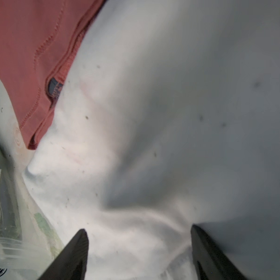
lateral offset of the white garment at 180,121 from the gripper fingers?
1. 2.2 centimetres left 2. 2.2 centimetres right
2. 2.2 centimetres right

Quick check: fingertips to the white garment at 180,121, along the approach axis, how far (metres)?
0.017 metres

